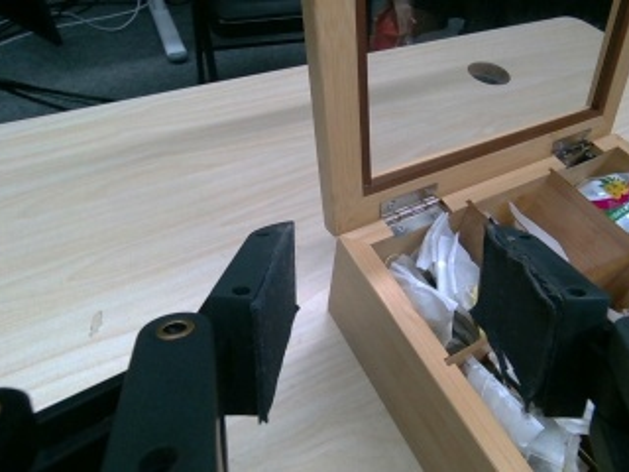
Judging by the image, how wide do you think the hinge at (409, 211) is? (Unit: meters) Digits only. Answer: 0.018
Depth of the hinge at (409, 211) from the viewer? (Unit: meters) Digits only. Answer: 0.232
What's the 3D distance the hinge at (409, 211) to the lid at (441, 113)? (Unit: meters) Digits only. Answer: 0.055
